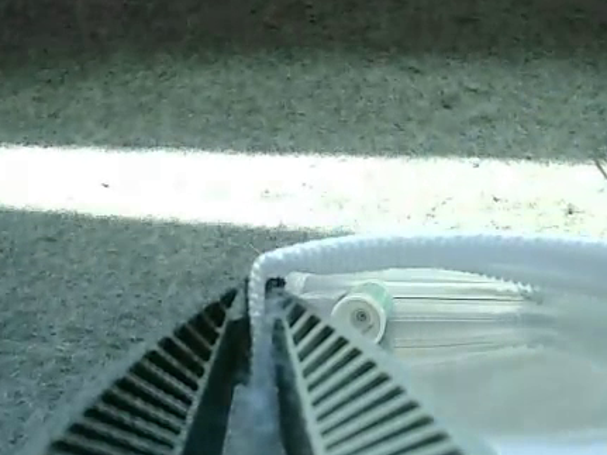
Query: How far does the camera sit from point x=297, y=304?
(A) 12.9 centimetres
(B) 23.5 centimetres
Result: A
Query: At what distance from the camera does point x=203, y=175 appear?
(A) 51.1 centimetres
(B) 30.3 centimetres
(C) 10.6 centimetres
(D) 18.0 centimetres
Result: B
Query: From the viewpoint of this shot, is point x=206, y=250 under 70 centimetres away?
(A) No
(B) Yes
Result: B
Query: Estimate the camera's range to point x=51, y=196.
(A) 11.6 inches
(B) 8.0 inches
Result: A
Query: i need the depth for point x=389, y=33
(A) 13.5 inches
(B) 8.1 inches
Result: A
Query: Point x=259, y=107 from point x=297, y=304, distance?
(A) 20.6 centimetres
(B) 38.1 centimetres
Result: A
